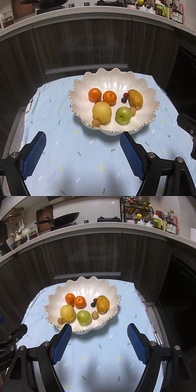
Operator: I'd like to know the distance between the mango at pixel (135,99) and the yellow pear at pixel (101,112).
(1) 0.057 metres
(2) 0.086 metres
(3) 0.038 metres
(4) 0.128 metres
Robot: (4)
Operator: How far into the scene is the small brown fruits at pixel (96,123), counting from the camera?
(1) 0.282 metres
(2) 0.450 metres
Robot: (1)
Operator: How far does the pale blue cloth at pixel (77,161) lie from the point of view of this shot?
(1) 0.144 metres
(2) 0.238 metres
Robot: (2)
Operator: Could you estimate how far the mango at pixel (135,99) is from the camera?
(1) 0.174 metres
(2) 0.344 metres
Robot: (2)
Operator: What is the depth value of the scalloped white bowl at pixel (113,82)?
(1) 0.427 metres
(2) 0.218 metres
(3) 0.112 metres
Robot: (1)
Operator: what is distance of the yellow pear at pixel (101,112) to the camera
(1) 0.188 metres
(2) 0.293 metres
Robot: (2)
